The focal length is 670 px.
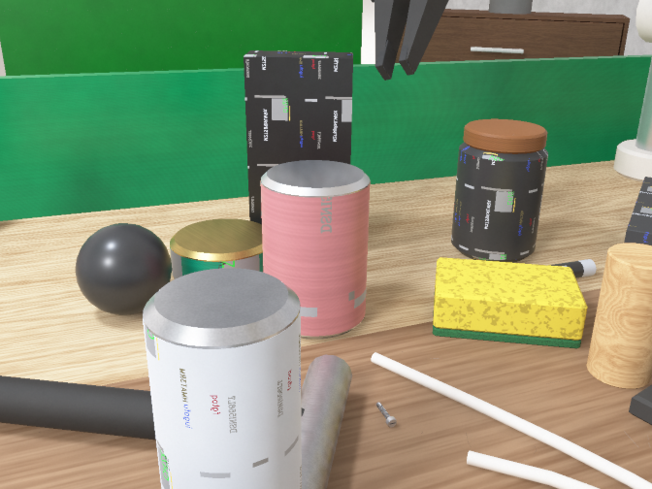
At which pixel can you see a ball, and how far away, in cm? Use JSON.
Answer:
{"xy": [122, 268], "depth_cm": 45.6}

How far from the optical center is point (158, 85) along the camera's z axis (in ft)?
2.63

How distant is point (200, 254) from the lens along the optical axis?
20.18 inches

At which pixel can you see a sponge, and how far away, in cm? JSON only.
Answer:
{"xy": [508, 303], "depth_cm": 44.6}

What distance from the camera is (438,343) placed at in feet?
1.50

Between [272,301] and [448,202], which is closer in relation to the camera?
[272,301]

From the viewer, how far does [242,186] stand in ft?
2.90

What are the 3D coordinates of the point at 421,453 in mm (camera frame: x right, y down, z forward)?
(51, 111, 353)

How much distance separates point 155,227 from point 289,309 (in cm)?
46.3

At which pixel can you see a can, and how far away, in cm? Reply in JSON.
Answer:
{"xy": [216, 246], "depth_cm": 52.4}

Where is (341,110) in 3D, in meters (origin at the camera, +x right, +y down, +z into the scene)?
(0.013, -0.111, 0.552)

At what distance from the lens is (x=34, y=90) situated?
2.490ft

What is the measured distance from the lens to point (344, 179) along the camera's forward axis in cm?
43.7

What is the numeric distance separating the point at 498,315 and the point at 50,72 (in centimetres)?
126.1

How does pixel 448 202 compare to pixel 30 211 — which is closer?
pixel 448 202

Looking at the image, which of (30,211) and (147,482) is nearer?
(147,482)

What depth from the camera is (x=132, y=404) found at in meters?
0.35

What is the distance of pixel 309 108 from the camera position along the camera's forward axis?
0.55 metres

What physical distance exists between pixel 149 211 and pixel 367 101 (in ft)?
1.15

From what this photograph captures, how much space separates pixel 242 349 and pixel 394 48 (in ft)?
1.52
